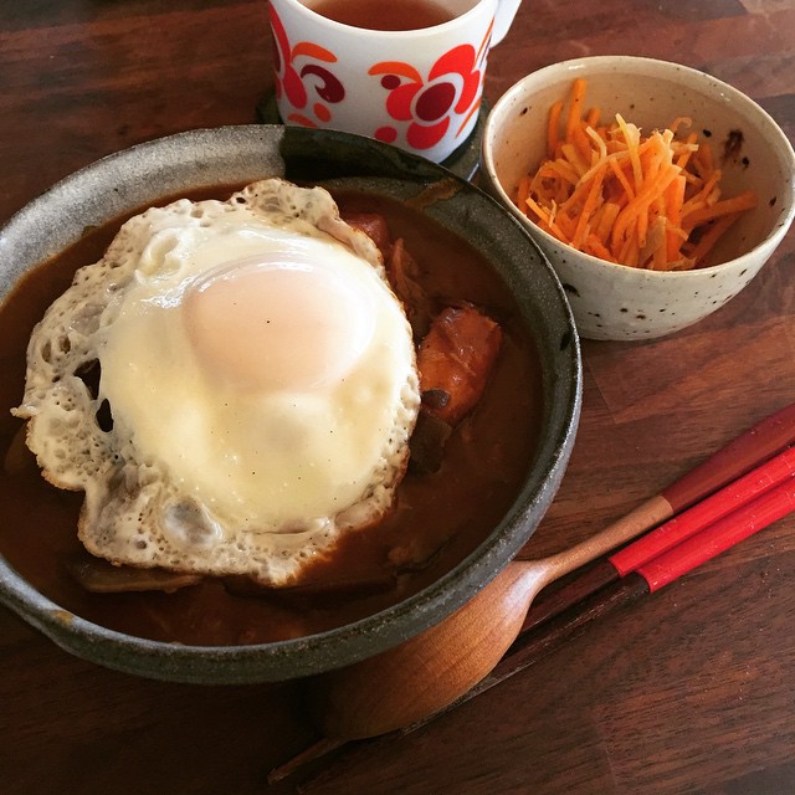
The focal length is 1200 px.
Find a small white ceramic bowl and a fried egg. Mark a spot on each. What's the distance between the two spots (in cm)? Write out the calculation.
Small white ceramic bowl: at (649, 111), depth ≈ 41.1 cm
Fried egg: at (227, 384), depth ≈ 32.7 cm
Difference in the image plane ≈ 16.2 cm
Depth difference = 41.1 − 32.7 = 8.4 cm
Distance = √(difference in the image plane² + depth difference²) = √(16.2² + 8.4²) = 18.2 cm
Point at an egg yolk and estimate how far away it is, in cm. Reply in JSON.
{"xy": [278, 322], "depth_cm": 33.2}
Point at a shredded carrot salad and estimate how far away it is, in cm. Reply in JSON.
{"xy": [629, 190], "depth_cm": 38.0}
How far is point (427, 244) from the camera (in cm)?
37.4
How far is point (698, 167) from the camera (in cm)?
40.5
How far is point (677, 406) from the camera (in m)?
0.393
